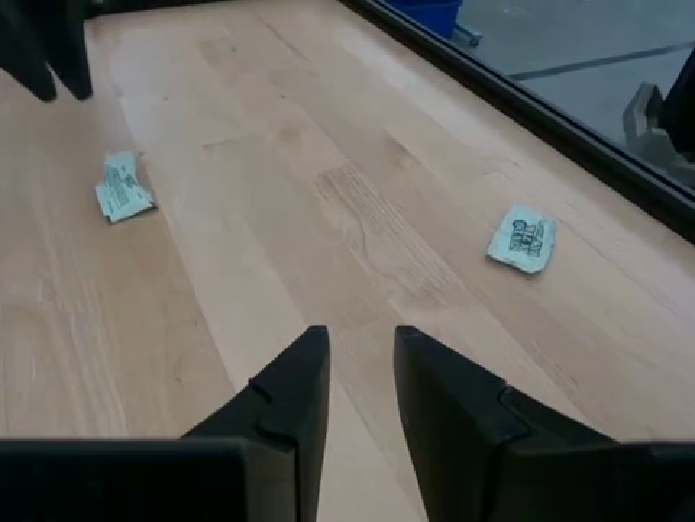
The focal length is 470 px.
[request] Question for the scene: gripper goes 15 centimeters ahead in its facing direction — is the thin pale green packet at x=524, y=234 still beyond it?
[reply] yes
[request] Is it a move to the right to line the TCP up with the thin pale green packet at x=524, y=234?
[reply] yes
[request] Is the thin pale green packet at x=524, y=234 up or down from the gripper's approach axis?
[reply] down
